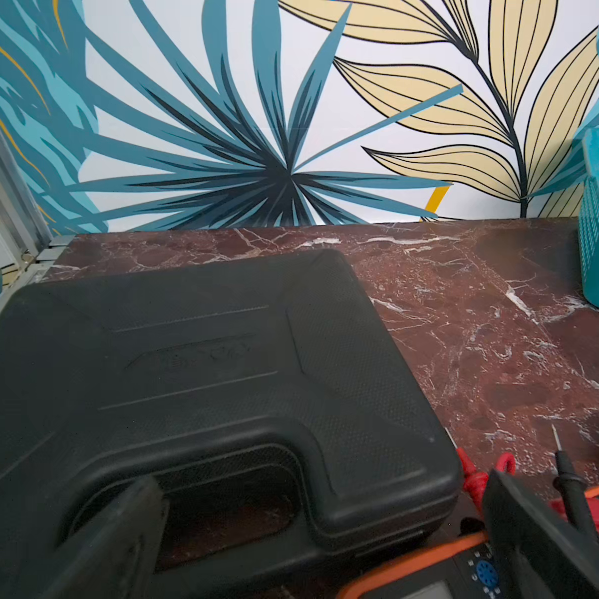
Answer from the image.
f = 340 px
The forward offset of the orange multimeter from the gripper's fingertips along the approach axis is 1.2 centimeters.
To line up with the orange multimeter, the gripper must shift right.
